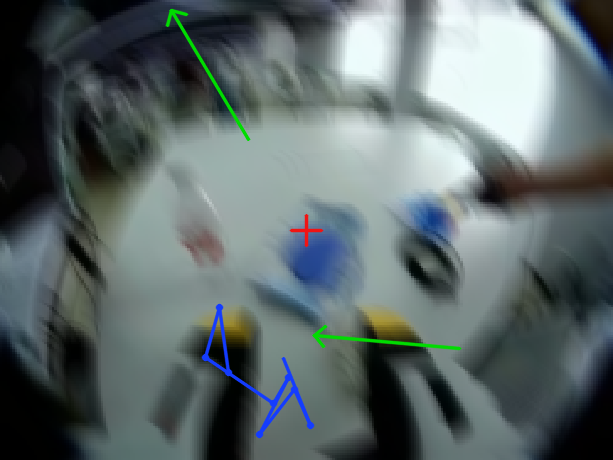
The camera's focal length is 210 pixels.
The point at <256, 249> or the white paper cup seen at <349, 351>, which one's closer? the white paper cup seen at <349, 351>
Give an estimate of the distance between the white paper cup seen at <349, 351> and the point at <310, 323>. approximately 7.7 centimeters
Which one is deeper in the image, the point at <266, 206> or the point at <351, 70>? the point at <351, 70>
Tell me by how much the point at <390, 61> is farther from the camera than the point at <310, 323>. approximately 216.9 centimeters
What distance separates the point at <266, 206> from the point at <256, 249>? approximately 11.2 centimeters
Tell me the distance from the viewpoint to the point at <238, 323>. approximately 9.7 centimeters
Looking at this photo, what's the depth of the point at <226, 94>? approximately 212.1 centimeters
